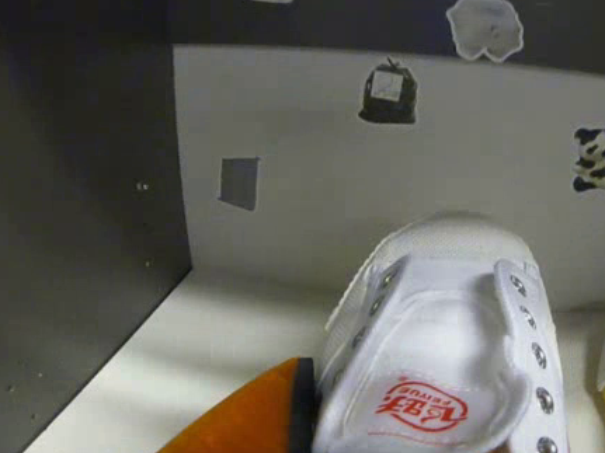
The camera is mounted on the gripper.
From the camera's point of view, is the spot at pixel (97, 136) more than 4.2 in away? Yes
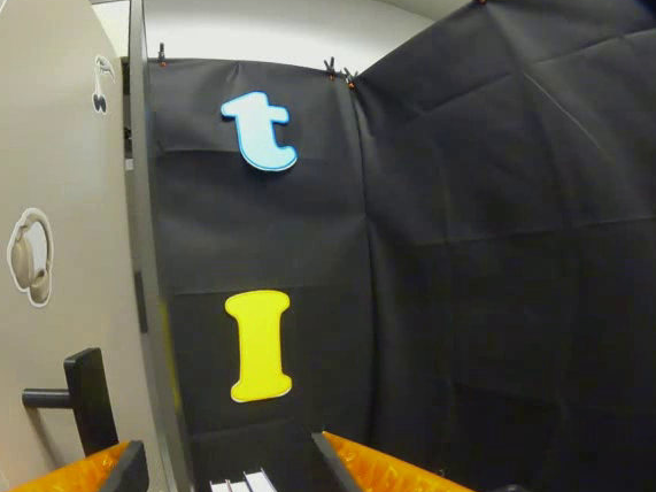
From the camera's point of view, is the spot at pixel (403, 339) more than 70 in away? No
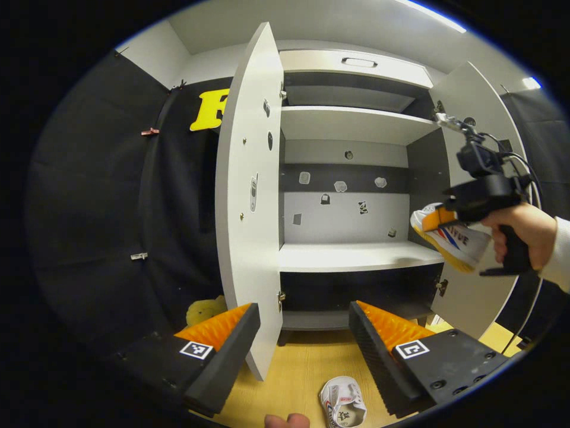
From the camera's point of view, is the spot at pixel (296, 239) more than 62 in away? No
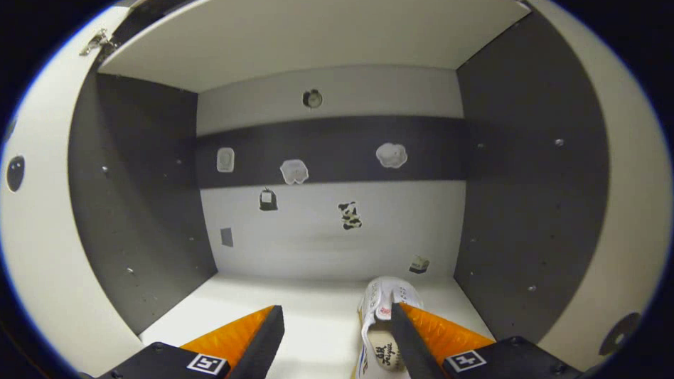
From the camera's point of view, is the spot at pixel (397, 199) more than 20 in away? No
